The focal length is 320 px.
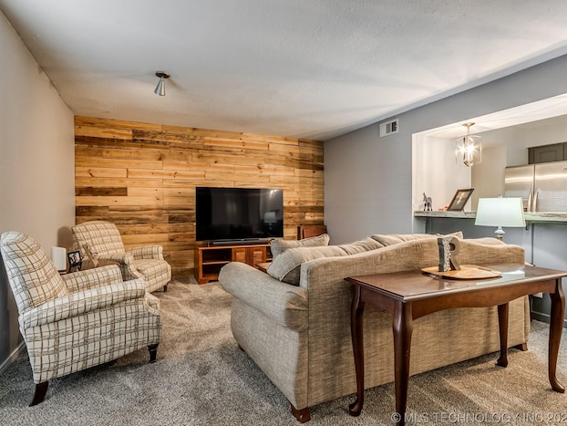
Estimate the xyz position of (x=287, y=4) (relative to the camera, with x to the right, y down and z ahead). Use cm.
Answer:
(3, -134, 207)

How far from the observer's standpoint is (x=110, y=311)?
2102mm

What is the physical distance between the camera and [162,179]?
16.5ft

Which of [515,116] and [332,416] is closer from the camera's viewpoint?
[332,416]

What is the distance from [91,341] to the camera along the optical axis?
6.68 feet

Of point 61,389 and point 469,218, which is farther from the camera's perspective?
point 469,218

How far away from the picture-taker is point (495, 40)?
2.50m

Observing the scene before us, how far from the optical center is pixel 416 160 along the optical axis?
431 cm

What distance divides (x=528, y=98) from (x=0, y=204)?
4354mm

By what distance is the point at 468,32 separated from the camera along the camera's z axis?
94.1 inches

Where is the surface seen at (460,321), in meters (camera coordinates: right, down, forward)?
(1.20, 0.73, 2.18)

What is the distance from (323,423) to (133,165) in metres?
4.40

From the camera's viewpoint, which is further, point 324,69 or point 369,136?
point 369,136

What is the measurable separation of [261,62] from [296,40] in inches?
19.2

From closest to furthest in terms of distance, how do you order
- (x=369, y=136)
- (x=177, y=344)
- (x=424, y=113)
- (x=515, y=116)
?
(x=177, y=344), (x=515, y=116), (x=424, y=113), (x=369, y=136)

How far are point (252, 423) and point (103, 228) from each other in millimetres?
3341

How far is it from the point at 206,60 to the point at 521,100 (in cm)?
296

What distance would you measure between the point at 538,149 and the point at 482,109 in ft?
9.72

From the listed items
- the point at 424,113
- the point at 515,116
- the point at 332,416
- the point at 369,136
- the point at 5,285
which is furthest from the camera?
the point at 369,136

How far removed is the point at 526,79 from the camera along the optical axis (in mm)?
3000

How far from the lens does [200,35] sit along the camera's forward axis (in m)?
2.44

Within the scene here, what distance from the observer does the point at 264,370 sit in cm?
203

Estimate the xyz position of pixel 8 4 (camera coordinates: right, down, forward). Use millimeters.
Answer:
(-1747, -1328, 2066)
